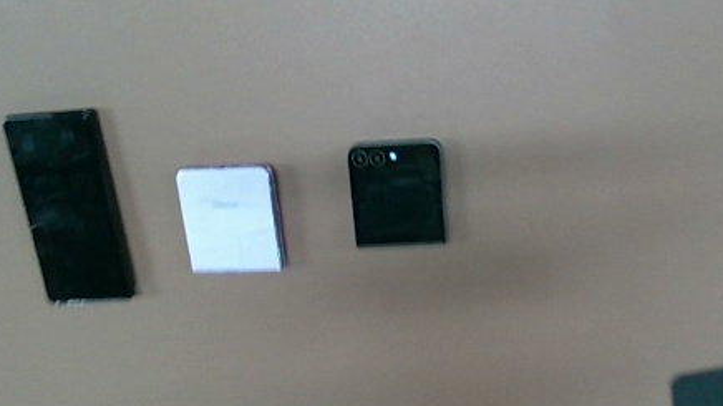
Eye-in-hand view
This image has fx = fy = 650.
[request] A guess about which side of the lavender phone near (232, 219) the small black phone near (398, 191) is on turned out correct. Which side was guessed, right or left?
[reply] Right
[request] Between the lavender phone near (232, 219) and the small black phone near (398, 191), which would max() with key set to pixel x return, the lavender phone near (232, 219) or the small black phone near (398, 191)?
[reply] The small black phone
